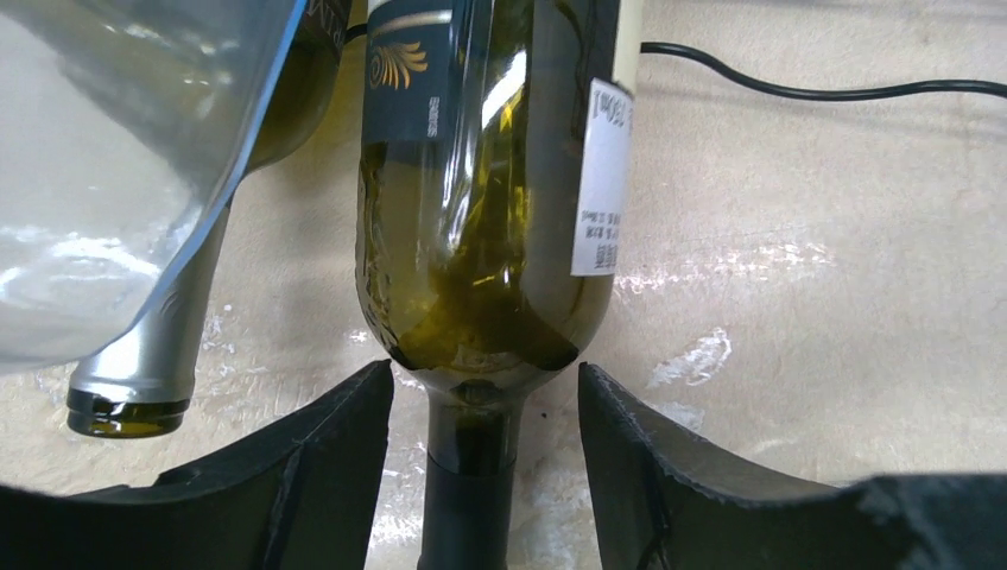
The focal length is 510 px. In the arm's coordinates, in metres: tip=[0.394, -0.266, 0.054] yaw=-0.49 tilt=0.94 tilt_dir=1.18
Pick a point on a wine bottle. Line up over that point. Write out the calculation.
Wine bottle: at (494, 149)
Where the gripper would land: (484, 373)
Error right in the image ≈ 0.011 m
Error up in the image ≈ 0.048 m
Image right, in the arm's axes = (cos(yaw), sin(yaw)) = (cos(-0.49), sin(-0.49)) = (0.882, -0.471)
Image up, in the arm's axes = (-sin(yaw), cos(yaw)) = (0.471, 0.882)
Move = error right × image right + error up × image up = 0.011 × (0.882, -0.471) + 0.048 × (0.471, 0.882) = (0.032, 0.037) m
New position = tip + move = (0.394, -0.266) + (0.032, 0.037) = (0.426, -0.229) m
Length of the move = √(0.032² + 0.037²) = 0.049 m
Lined up before moving (within 0.02 m)? 0.049 ≥ 0.02, so no
